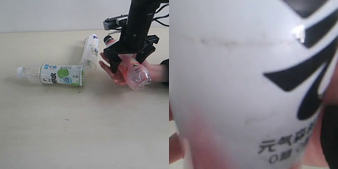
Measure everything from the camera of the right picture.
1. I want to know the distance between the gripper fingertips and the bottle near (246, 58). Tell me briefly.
From the end effector fingertips to the bottle near (246, 58) it is 2.4 inches.
